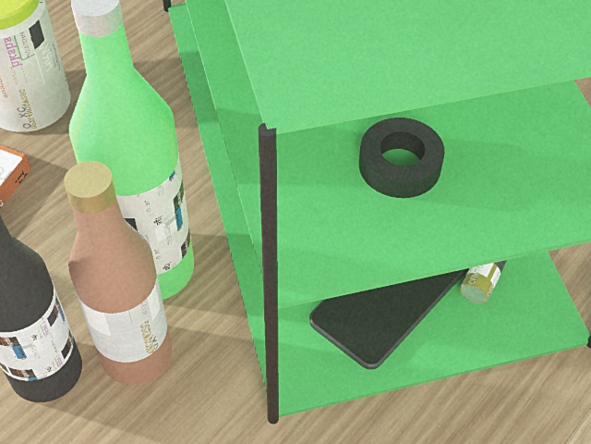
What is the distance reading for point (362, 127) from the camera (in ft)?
2.20

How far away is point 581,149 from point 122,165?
0.34 meters

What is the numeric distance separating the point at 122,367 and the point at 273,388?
0.429ft

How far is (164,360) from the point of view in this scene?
73.3cm

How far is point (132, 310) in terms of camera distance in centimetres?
64.5

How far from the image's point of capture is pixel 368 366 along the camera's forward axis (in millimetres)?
733

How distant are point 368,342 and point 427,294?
0.07m

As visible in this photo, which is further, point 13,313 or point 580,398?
point 580,398

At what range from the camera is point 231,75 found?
0.70 metres

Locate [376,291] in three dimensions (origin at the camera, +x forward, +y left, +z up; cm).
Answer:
(77.3, -7.0, -6.0)

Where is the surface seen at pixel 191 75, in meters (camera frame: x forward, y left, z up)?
(0.939, 0.109, 0.154)

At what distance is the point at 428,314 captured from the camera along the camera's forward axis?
0.77 meters

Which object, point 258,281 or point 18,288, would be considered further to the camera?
point 258,281

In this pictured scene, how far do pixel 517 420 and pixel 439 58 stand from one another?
1.194 feet

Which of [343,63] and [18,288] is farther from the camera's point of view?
[18,288]

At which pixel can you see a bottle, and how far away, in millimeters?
(132, 141), 624 millimeters

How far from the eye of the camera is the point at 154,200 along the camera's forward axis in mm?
674

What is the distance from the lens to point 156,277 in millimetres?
660
